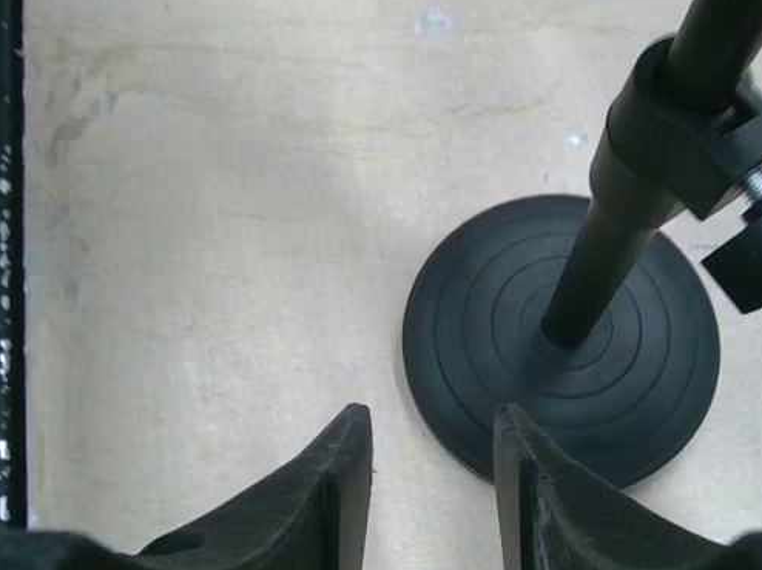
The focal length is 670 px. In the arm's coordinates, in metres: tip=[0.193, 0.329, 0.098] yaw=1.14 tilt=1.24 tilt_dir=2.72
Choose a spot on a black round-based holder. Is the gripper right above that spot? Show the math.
Black round-based holder: at (560, 325)
Where the gripper would land: (445, 478)
Error right in the picture ≈ 0.039 m
Error up in the picture ≈ 0.043 m
Picture right, in the arm's axes = (cos(yaw), sin(yaw)) = (cos(1.14), sin(1.14)) = (0.418, 0.909)
Picture up, in the arm's axes = (-sin(yaw), cos(yaw)) = (-0.909, 0.418)
Move = error right × picture right + error up × picture up = 0.039 × (0.418, 0.909) + 0.043 × (-0.909, 0.418) = (-0.023, 0.053) m
Goal = tip + move = (0.193, 0.329) + (-0.023, 0.053) = (0.170, 0.382) m
Distance to move = √((-0.023)² + 0.053²) = 0.058 m
Lined up (within 0.02 m)? 0.058 ≥ 0.02, so no
